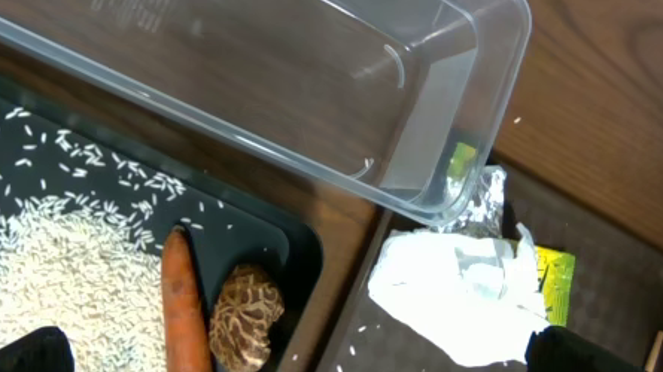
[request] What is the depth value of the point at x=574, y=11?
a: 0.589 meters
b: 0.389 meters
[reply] b
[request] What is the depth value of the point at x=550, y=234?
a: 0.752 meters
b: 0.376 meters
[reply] b
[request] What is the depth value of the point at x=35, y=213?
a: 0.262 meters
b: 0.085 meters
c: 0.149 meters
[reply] a
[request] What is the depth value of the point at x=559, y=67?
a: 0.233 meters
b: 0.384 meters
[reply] b
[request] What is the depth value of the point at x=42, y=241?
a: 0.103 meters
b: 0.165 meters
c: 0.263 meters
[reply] c
